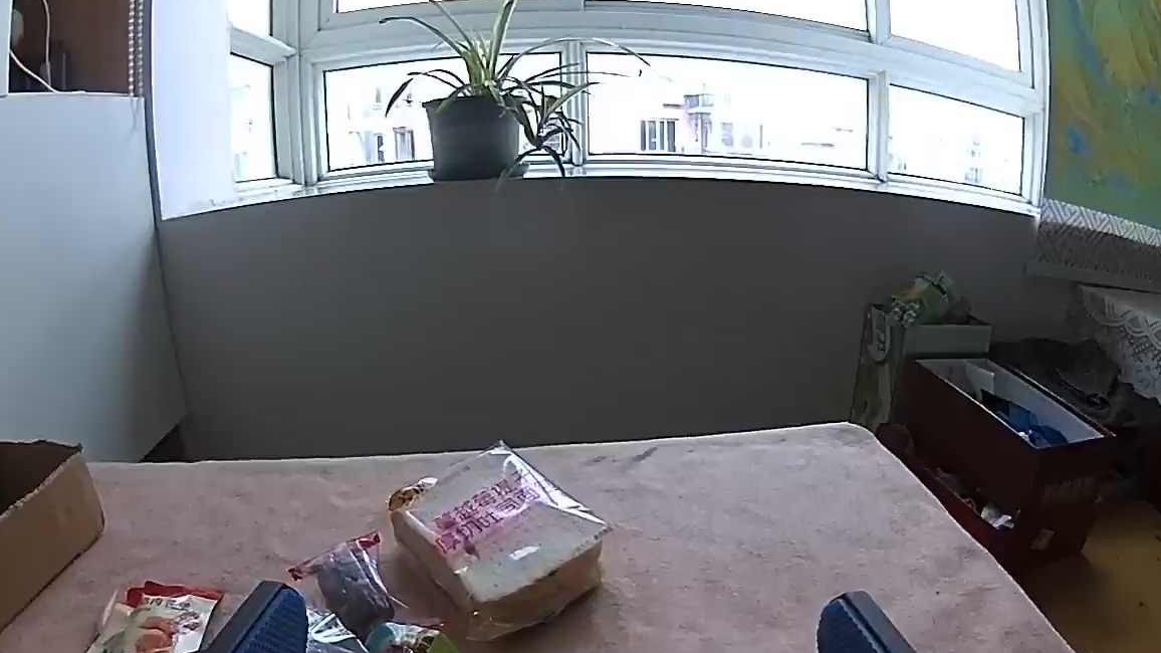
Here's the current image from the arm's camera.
Question: Which side should I shove the purple snack packet near <347, 580> from, left or right, so it slides out of the frame across the more distant side edge?
Answer: left

Question: A scan reads the image's pixels row by row starting from the top. Which does it reach first, the purple snack packet near <347, 580> or the potted plant?
Answer: the potted plant

Question: If a banner gradually covered the image from the top down, which of the purple snack packet near <347, 580> or the potted plant would be hidden first?
Answer: the potted plant

Question: If someone said the purple snack packet near <347, 580> is farther from the camera than the potted plant, would they be wrong or right?
Answer: wrong

Question: Pulled directly away from the camera, would the potted plant lead the way ahead of the purple snack packet near <347, 580>?
Answer: yes

Question: Is the purple snack packet near <347, 580> more or less of a hazard to an arm working on the right side of the view than to one on the left?
Answer: less

